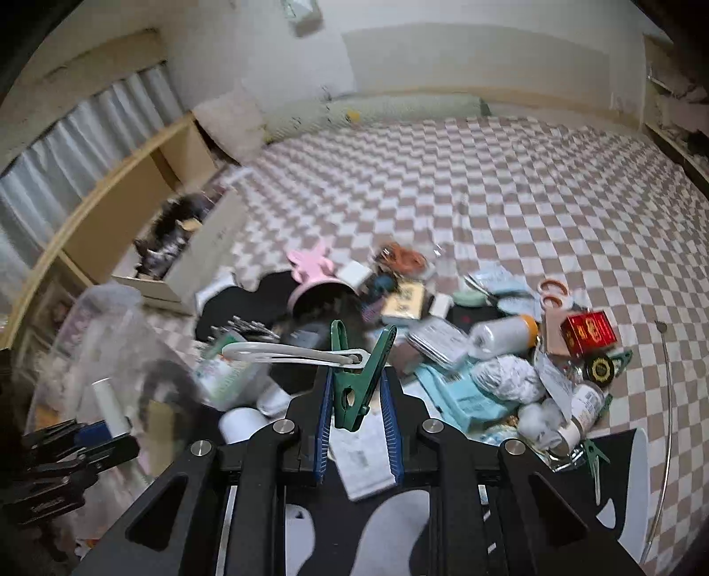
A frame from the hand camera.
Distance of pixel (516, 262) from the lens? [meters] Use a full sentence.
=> The camera sees pixel (516, 262) at a depth of 0.403m.
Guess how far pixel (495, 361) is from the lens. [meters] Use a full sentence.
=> In this image, the depth of pixel (495, 361) is roughly 0.262m.
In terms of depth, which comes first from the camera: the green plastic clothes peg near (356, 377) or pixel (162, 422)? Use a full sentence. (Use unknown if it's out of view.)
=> Measured from the camera, the closer of the green plastic clothes peg near (356, 377) and pixel (162, 422) is the green plastic clothes peg near (356, 377).
